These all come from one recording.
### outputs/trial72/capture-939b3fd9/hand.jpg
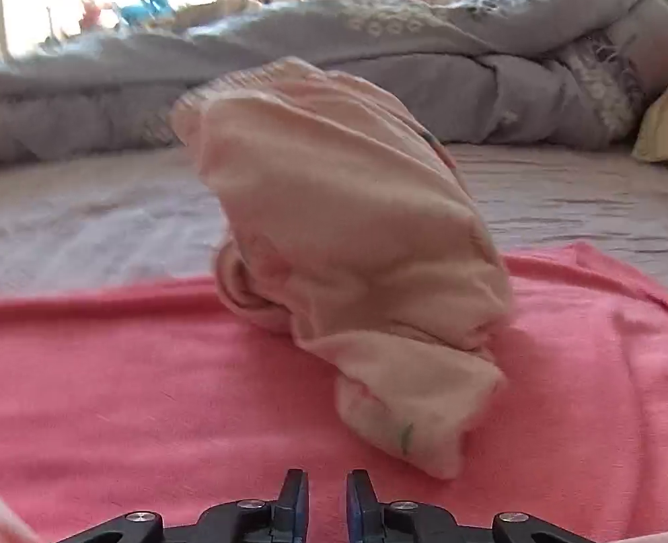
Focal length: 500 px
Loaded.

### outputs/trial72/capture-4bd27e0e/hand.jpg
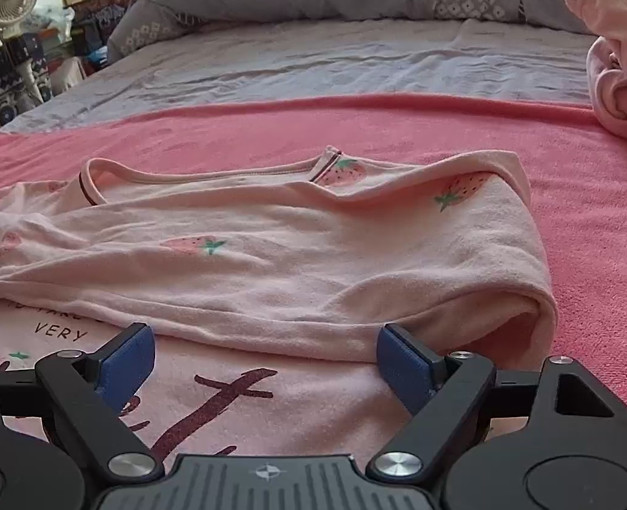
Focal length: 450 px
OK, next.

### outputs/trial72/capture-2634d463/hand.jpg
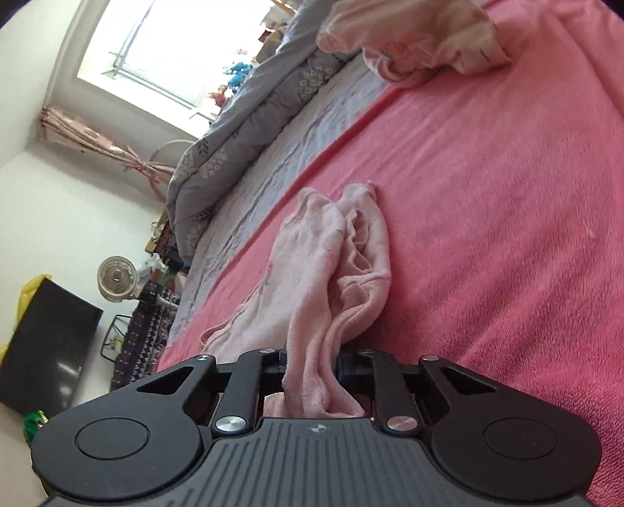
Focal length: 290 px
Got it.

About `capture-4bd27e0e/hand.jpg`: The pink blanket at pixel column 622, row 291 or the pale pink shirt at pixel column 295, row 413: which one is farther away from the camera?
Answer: The pink blanket.
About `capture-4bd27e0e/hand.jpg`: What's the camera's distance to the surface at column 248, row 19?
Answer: 92.9 centimetres.
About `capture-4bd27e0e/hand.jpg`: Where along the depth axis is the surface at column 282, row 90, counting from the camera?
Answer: 51.5 centimetres.
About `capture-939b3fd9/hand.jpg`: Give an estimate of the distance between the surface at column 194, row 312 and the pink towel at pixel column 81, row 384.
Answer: 8.6 centimetres.
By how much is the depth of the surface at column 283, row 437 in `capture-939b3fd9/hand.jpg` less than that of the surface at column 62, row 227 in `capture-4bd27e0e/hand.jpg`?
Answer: 8.4 centimetres.
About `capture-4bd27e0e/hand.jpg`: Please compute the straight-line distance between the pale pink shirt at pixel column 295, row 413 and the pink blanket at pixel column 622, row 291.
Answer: 16.2 centimetres.
